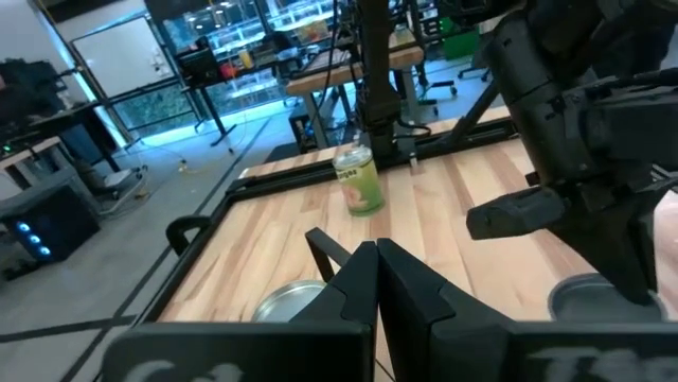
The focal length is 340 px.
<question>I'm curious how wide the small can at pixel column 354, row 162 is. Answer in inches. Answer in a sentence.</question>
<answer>The breadth of the small can at pixel column 354, row 162 is about 2.4 in.</answer>
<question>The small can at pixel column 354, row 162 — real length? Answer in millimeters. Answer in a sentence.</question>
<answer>In real life, the small can at pixel column 354, row 162 is about 113 mm long.</answer>
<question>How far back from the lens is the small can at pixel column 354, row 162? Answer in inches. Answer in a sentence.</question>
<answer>The range from the camera to the small can at pixel column 354, row 162 is 21.8 in.</answer>
